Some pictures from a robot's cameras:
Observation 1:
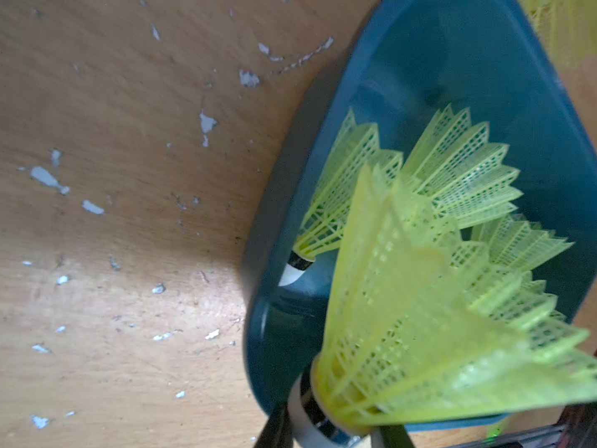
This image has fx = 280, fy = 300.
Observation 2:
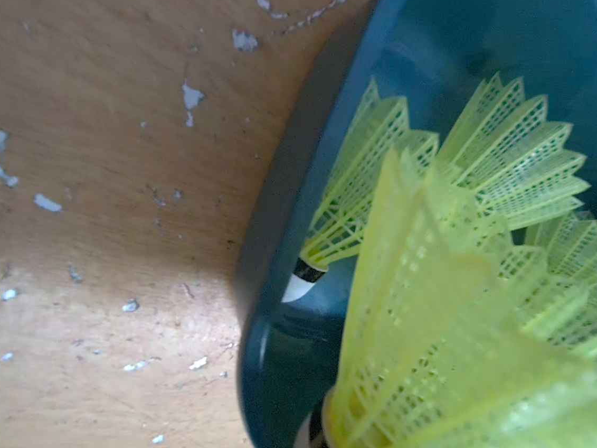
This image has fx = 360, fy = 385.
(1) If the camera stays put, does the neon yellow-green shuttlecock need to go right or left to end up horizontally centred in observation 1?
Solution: Left
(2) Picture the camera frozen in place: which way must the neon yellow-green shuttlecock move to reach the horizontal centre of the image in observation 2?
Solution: Left
